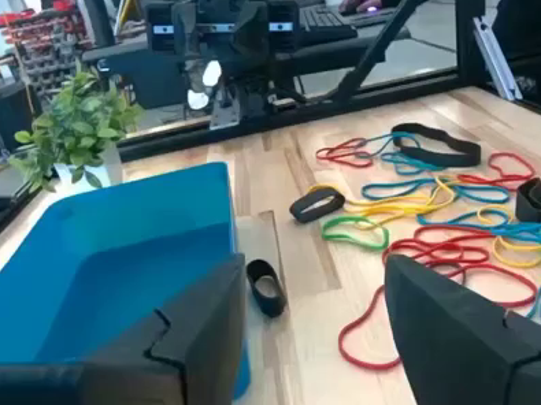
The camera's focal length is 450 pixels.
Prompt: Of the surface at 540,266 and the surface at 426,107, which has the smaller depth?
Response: The surface at 540,266.

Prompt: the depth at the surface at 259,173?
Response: 50.9 cm.

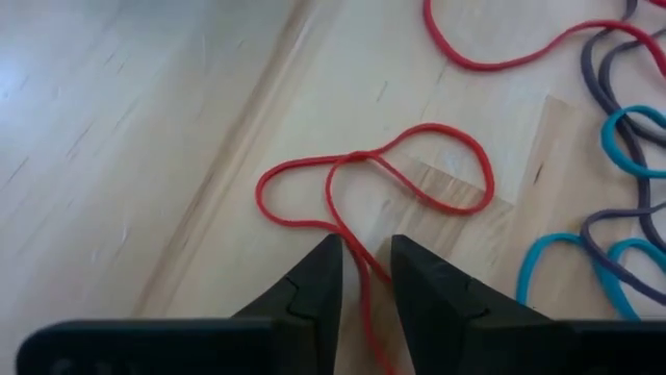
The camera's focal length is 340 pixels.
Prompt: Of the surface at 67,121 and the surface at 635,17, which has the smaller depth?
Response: The surface at 67,121.

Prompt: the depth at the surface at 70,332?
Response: 3.4 cm.

